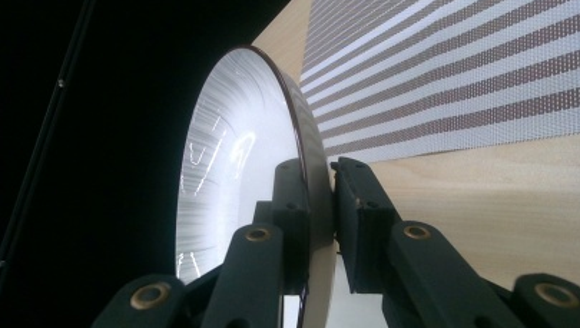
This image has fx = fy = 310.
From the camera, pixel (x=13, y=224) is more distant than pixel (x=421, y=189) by 736 millimetres.
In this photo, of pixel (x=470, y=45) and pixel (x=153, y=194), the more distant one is pixel (x=153, y=194).
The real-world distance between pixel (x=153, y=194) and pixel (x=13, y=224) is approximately 425 millimetres.
